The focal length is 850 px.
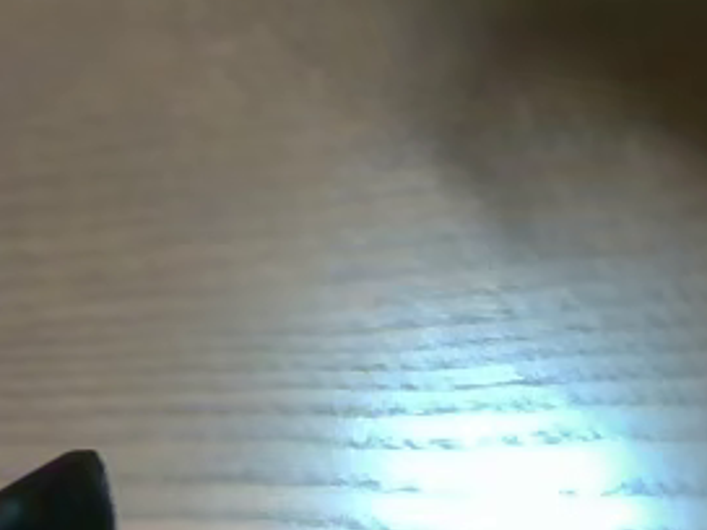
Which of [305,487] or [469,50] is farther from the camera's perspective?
[305,487]

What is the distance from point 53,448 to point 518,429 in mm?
108

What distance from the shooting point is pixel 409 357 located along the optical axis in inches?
6.81

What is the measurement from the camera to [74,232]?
19.5cm

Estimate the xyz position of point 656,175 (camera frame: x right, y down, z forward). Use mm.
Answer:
(56, -17, 150)

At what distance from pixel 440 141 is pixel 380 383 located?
5.1 cm

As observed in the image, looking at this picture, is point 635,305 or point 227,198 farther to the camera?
point 227,198

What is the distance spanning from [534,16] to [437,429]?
8.4 cm

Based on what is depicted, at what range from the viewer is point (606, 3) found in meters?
0.148

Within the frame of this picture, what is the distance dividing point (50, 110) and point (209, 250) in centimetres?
4.7

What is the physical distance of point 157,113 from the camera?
7.22 inches

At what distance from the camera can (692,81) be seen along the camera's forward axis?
145mm

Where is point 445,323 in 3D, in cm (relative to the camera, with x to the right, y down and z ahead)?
(1.9, 1.2, 16.9)

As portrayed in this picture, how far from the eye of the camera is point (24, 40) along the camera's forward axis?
0.191 meters

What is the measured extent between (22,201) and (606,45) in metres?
0.131

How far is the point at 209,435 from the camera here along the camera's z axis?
0.631 ft

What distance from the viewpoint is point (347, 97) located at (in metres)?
0.168

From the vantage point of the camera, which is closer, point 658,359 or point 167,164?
point 658,359

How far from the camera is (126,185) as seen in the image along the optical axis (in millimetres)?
189

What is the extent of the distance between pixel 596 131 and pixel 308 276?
0.066 m

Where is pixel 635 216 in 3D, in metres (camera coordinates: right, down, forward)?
(0.053, -0.009, 0.152)
